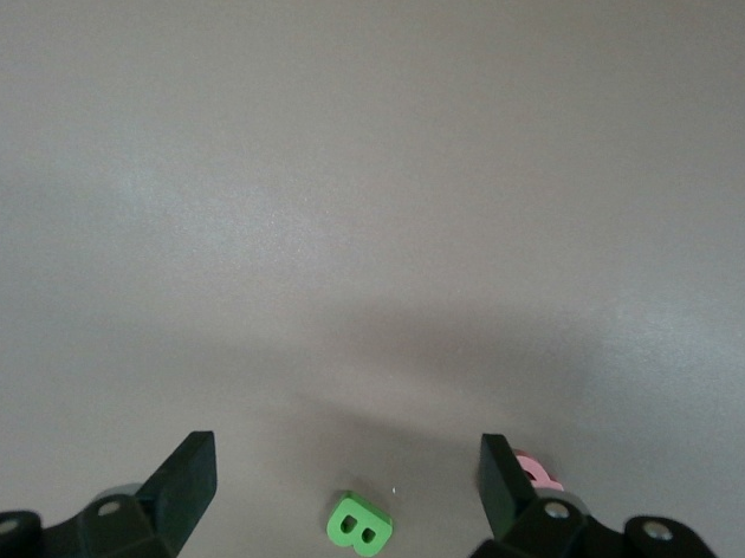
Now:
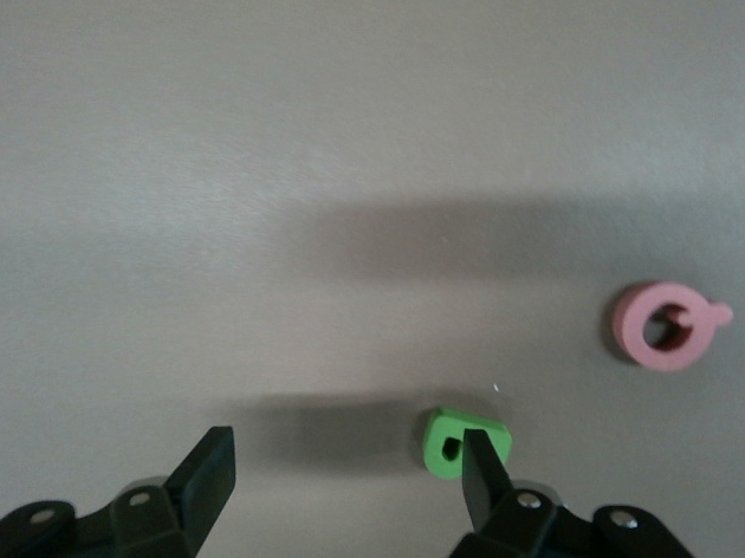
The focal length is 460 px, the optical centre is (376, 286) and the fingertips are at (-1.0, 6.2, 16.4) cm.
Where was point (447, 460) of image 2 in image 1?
[343, 531]
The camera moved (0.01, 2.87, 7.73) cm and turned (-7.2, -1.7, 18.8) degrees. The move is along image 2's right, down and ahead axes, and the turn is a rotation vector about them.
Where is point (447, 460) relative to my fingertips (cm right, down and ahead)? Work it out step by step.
Match in image 1: (343, 531)
Lens distortion: small
Corrected for the turn = (343, 531) rotated by (7.2, 1.7, -18.8) degrees = (425, 458)
Disparity in x = 425 − 447 = -22 px
Pixels from centre = 425 − 376 = 49 px
Depth = (focal length × move right − pixels from centre × move ahead) / disparity = (460 × 0.01 − 49 × 7.73) / (-22) = (4.6 − 378.77) / (-22) = -374.17 / (-22) = 17.0 cm
Right of the camera = (x − centre x) × depth / focal length = (447 − 376) × 17.0 / 460 = 2.6 cm
Down from the camera = (y − centre y) × depth / focal length = (460 − 286) × 17.0 / 460 = 6.4 cm
Offset = (right, down, depth) − fingertips = (2.6, 6.4, 17.0) − (-1.0, 6.2, 16.4) = (3.6, 0.2, 0.6) cm
Between the fingers? maybe
